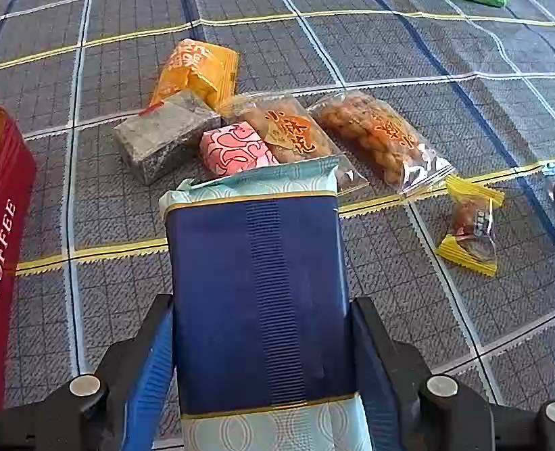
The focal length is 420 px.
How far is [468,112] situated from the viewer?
0.313m

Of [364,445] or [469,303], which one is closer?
[364,445]

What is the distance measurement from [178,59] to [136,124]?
0.060 meters

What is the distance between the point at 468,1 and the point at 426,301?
423 mm

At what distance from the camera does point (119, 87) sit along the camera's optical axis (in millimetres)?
296

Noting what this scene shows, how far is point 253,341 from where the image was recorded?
0.105m

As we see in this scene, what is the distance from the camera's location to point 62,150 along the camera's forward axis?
260 millimetres

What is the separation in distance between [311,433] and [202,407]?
0.098 ft

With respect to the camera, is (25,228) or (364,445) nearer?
(364,445)

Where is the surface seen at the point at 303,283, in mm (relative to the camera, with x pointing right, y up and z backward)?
(7, -15, -107)

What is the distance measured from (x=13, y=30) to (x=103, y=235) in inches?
11.75

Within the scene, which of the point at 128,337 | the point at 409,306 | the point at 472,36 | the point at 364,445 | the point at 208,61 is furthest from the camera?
the point at 472,36

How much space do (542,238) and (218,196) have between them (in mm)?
248

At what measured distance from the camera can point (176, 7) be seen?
36.6 centimetres

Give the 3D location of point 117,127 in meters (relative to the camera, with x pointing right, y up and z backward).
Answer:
(-0.098, 0.060, -0.238)

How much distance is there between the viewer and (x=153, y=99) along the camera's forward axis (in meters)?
0.267

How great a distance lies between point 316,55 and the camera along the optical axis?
333mm

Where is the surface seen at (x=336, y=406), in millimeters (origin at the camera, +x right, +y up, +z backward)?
(16, -49, -104)

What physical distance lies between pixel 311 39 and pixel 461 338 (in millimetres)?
277

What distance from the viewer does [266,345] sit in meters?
0.105

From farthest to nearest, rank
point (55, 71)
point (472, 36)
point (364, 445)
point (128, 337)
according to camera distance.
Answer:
1. point (472, 36)
2. point (55, 71)
3. point (128, 337)
4. point (364, 445)

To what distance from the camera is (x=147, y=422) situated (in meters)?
0.077

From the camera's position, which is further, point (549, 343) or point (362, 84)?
point (362, 84)
